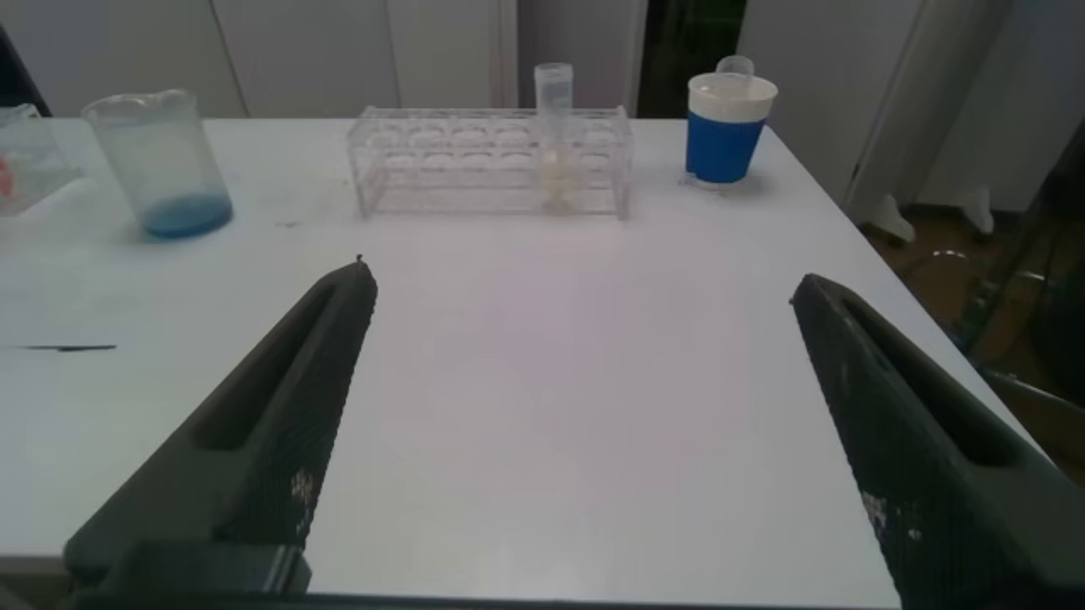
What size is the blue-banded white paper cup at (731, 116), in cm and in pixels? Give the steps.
True span ≈ 9.6 cm
Opposite edges: (730, 182), (733, 74)
Span in the image = sqrt((733 - 730)^2 + (182 - 74)^2) = 108 px
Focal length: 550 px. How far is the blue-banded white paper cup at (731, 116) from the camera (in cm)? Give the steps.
Depth = focal length * true span / span in the image = 550 * 9.6 / 108 = 48.9 cm
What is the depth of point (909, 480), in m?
0.08
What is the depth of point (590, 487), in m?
0.28
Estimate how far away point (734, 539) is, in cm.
26.0
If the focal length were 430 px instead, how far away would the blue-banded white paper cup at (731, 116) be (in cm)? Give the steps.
Depth = focal length * true span / span in the image = 430 * 9.6 / 108 = 38.2 cm
